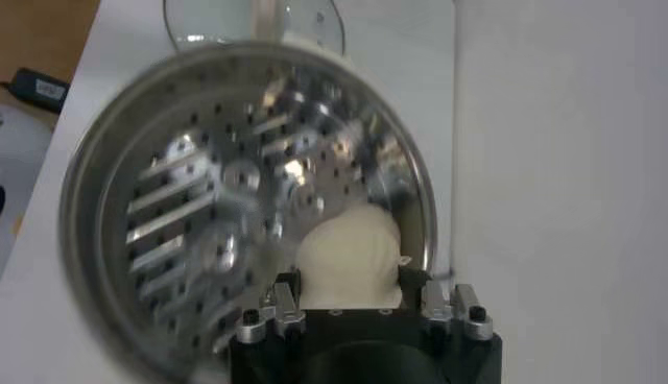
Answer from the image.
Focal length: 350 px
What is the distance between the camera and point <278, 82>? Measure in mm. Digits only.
338

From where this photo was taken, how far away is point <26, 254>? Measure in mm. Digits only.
384

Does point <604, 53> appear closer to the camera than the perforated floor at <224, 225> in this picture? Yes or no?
no

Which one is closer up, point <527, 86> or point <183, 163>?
point <183, 163>

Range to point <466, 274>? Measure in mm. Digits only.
564

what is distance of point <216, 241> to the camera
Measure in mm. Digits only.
319

